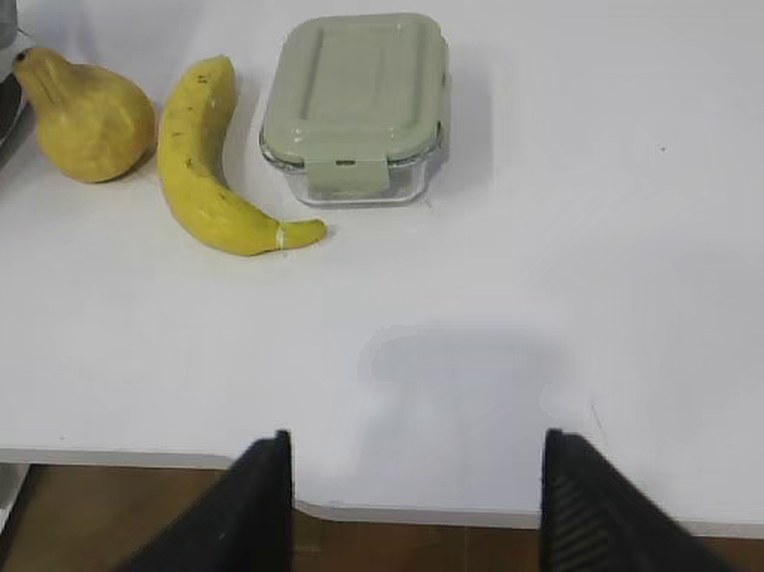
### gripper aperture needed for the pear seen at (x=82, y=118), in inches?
roughly 2.7 in

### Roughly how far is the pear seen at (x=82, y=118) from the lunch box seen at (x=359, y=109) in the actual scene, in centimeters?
roughly 17.1 cm

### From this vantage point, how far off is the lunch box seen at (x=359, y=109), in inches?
roughly 16.4 in

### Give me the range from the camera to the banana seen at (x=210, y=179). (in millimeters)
roughly 430 mm

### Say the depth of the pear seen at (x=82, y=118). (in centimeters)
roughly 44.5 cm

